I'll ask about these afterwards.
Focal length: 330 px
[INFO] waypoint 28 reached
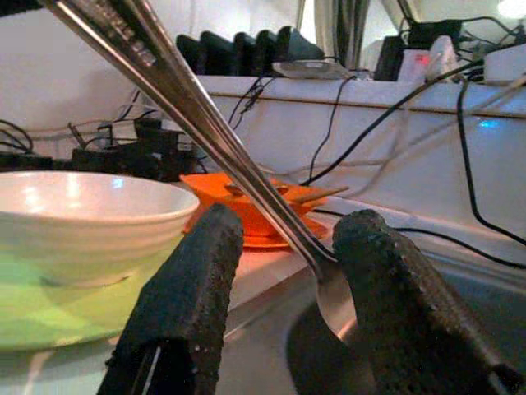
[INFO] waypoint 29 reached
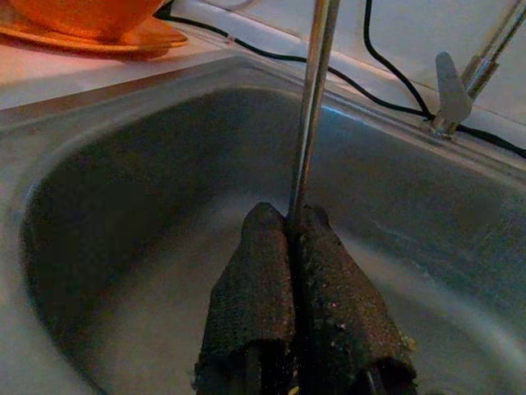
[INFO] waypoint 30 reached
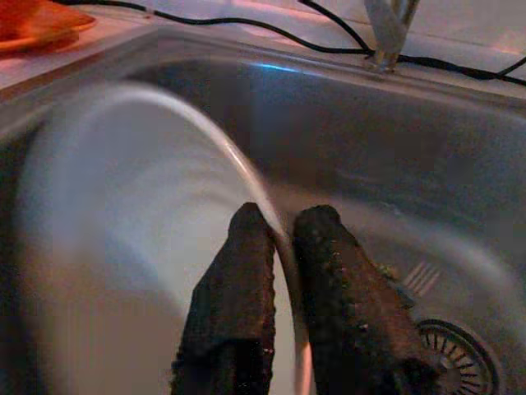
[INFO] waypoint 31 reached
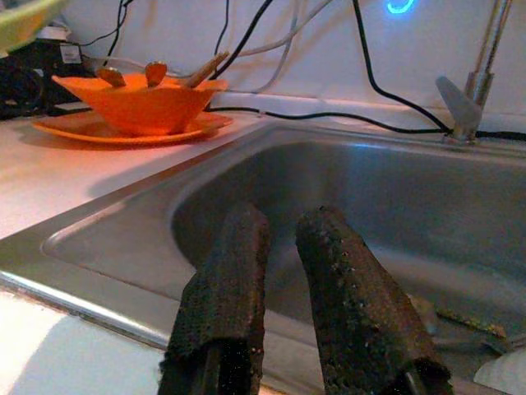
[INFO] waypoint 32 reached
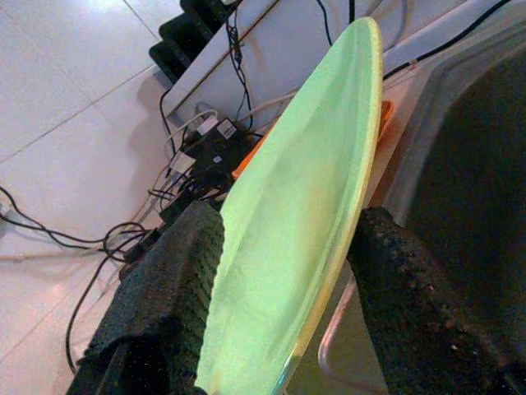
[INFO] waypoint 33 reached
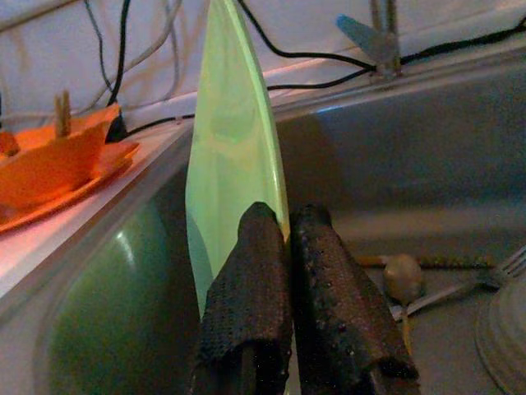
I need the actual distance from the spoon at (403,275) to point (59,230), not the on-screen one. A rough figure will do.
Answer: 34 cm
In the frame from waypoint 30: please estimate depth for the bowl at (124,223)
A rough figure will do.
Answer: 16 cm
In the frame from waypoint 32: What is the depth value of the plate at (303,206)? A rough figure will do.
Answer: 17 cm
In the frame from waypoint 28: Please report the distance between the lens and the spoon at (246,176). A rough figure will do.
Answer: 10 cm
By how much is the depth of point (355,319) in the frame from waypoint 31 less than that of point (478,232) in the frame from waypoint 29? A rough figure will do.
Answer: 32 cm
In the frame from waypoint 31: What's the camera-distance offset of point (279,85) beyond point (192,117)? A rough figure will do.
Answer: 14 cm
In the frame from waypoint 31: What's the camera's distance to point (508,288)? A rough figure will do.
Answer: 42 cm
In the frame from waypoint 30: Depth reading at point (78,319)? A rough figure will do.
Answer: 16 cm
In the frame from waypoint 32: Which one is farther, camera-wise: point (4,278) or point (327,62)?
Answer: point (4,278)
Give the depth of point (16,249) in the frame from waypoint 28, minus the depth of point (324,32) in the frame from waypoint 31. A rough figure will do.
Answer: -29 cm
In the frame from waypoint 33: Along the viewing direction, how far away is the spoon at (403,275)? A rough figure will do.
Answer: 36 cm
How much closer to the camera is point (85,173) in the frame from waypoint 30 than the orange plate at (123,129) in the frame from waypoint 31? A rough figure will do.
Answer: 23 cm
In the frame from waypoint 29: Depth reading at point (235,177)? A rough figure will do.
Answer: 40 cm
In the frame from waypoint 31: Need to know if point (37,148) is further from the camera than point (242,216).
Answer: yes
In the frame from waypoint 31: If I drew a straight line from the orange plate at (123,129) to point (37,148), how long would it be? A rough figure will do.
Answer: 9 cm
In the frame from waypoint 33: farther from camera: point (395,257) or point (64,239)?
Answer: point (395,257)
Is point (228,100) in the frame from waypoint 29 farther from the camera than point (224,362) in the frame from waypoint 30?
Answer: yes
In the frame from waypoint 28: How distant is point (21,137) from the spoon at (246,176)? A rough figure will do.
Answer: 74 cm
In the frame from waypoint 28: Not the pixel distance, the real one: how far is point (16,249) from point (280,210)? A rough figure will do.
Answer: 19 cm
